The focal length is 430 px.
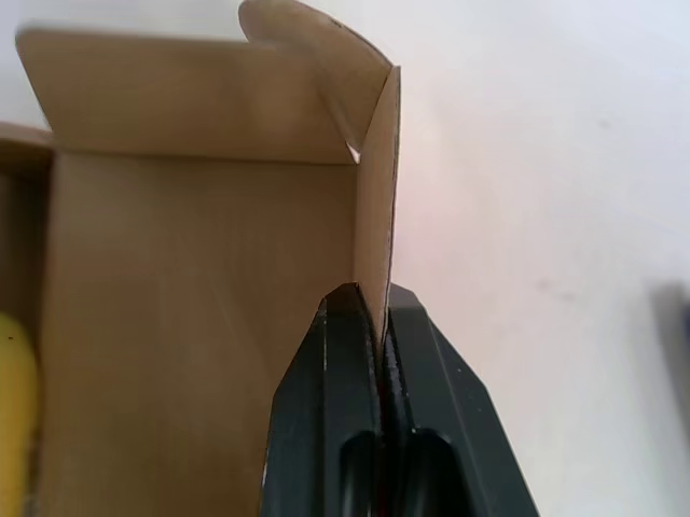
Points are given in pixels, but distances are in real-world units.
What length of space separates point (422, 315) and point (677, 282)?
127 mm

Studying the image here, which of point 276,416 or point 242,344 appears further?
point 242,344

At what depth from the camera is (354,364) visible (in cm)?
6.3

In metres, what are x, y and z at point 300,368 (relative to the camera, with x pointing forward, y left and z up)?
(0.063, 0.006, -0.016)

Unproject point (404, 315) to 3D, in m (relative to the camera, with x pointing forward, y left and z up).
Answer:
(0.071, -0.011, -0.009)

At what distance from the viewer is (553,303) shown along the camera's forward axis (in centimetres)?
14.8

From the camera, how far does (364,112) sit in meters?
0.092

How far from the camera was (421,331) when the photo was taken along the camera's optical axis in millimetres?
68

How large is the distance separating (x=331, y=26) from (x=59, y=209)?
86mm

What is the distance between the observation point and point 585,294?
0.148 meters

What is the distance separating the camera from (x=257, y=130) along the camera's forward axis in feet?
0.357

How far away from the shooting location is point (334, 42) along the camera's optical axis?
81 mm

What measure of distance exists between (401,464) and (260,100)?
8.3 centimetres

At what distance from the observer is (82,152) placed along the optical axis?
0.113 metres

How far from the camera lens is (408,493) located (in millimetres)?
59

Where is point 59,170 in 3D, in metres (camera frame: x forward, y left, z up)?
(0.113, 0.075, 0.024)

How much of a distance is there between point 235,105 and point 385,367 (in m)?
0.073
